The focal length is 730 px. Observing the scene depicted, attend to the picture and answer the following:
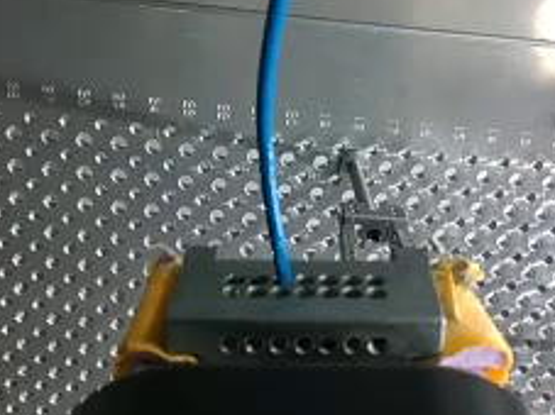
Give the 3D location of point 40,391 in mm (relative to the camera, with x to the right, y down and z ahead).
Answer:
(-169, 132, 526)

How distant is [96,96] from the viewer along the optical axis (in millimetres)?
455

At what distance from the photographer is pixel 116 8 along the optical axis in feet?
1.435

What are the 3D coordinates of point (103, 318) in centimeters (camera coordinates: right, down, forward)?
(-11.8, 7.6, 50.3)

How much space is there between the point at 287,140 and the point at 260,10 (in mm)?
77

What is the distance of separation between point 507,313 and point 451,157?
0.400 ft

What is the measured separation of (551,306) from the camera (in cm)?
48.6

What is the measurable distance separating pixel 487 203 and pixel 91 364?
0.293m

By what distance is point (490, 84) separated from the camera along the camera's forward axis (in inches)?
17.31

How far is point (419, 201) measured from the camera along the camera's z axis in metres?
0.469

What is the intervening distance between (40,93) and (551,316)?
358 mm

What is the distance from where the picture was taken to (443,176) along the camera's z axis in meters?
0.459

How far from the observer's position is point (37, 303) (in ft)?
1.628

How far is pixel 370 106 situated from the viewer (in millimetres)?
448
